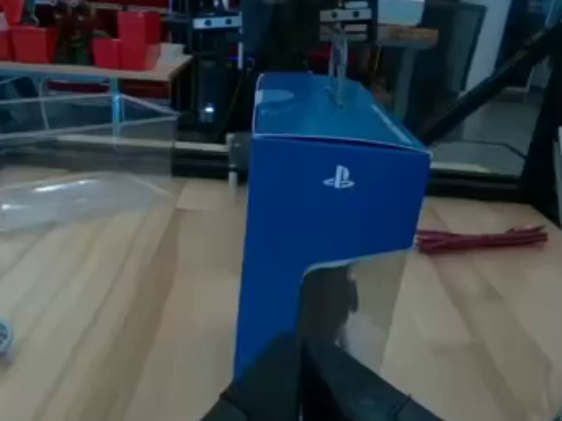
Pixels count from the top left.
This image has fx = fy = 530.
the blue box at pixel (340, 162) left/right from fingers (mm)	19 right
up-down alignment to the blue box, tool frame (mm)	27 up
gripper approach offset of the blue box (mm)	94
